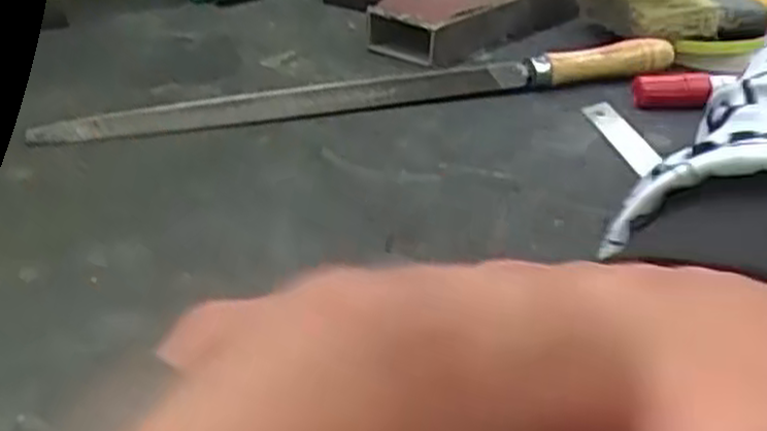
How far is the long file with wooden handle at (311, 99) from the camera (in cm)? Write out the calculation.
Edge pixels: (24, 140), (675, 50)
Real size ≈ 33.7 cm
Apparent size = √((675 - 24)² + (140 - 50)²) = 657 px
Focal length ≈ 790 px
Distance = focal length · real size / apparent size = 790 · 33.7 / 657 = 40.5 cm
